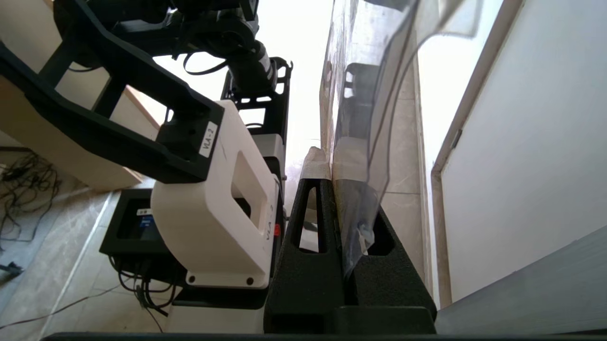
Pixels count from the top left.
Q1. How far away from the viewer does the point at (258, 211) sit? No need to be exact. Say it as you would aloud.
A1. Four hundred seventy-seven millimetres.

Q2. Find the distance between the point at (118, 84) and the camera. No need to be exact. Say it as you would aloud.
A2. Two hundred eighty-two millimetres.

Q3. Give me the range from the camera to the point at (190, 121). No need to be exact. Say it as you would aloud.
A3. Three hundred ten millimetres.

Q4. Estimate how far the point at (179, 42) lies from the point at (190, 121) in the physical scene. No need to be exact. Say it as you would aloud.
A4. Two hundred eighty-nine millimetres.

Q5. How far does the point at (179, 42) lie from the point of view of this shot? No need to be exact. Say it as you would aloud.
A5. Five hundred twenty-two millimetres.

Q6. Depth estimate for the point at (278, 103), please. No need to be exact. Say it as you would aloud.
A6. Six hundred thirty-six millimetres.

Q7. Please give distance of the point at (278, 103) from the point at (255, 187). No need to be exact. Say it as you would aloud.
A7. Two hundred forty-seven millimetres.

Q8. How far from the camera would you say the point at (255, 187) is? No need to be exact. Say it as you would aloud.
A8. Four hundred fifty millimetres.

